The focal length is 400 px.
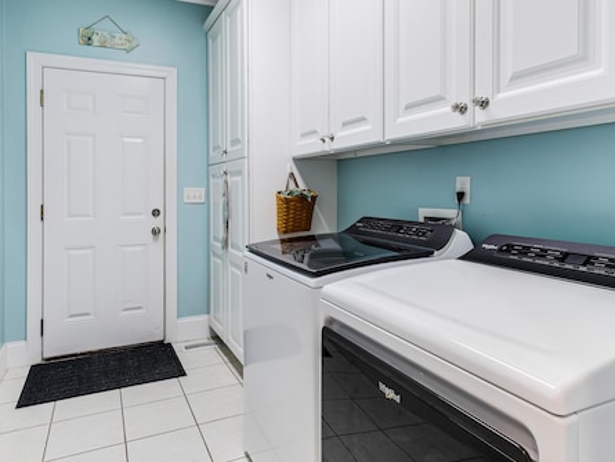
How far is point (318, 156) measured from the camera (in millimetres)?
2329

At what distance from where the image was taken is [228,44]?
2.48m

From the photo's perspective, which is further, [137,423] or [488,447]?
[137,423]

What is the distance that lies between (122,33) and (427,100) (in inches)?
93.5

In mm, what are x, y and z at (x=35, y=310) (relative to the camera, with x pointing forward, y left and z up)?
(2549, 1853, -542)

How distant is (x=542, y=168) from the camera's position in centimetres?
143

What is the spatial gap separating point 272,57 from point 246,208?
884 millimetres

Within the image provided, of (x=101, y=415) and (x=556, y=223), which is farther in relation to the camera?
(x=101, y=415)

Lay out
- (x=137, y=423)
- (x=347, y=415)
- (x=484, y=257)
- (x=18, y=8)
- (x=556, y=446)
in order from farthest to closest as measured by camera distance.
(x=18, y=8) → (x=137, y=423) → (x=484, y=257) → (x=347, y=415) → (x=556, y=446)

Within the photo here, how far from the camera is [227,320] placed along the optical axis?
268 centimetres

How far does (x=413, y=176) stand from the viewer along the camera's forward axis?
194cm

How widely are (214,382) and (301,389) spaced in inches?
53.1

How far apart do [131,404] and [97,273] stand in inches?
40.4

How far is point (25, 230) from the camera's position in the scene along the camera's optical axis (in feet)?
8.20

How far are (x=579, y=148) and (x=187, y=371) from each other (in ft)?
7.74

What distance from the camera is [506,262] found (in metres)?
1.29

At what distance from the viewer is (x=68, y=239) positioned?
2630mm

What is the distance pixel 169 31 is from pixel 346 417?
287 cm

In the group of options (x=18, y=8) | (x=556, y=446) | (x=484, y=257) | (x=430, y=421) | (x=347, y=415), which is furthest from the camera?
(x=18, y=8)

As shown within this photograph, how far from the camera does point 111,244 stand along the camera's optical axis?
2.77 metres

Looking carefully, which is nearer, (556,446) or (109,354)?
(556,446)

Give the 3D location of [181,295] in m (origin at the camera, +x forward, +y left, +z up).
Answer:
(3.03, 0.98, -0.49)

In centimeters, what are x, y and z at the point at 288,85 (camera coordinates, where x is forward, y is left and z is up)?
(229, 12, 86)
